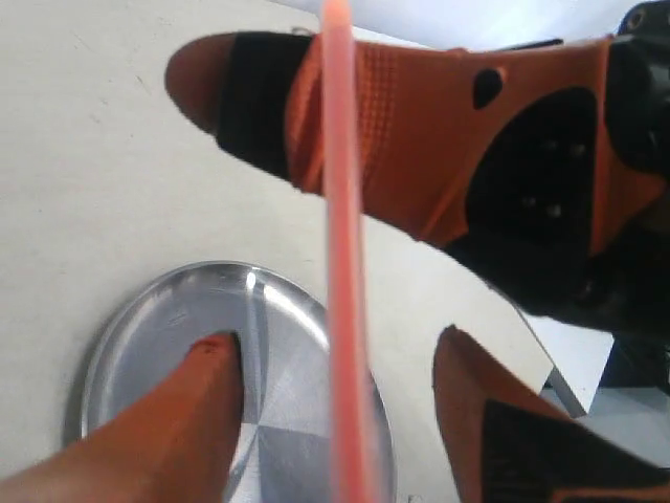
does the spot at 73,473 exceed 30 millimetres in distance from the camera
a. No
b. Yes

b.

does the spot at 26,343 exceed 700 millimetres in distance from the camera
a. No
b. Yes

a.

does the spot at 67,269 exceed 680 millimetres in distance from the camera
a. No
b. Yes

a.

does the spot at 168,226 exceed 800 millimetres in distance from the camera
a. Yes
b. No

b.

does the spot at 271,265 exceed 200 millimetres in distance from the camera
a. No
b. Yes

b.

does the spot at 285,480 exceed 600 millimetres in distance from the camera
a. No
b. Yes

a.

